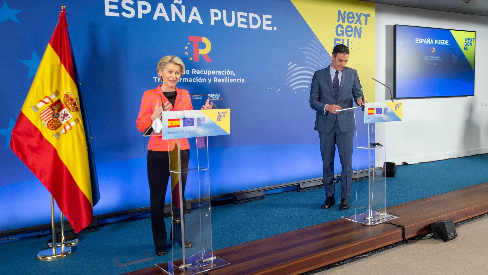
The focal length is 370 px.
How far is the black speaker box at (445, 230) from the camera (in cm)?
328.5
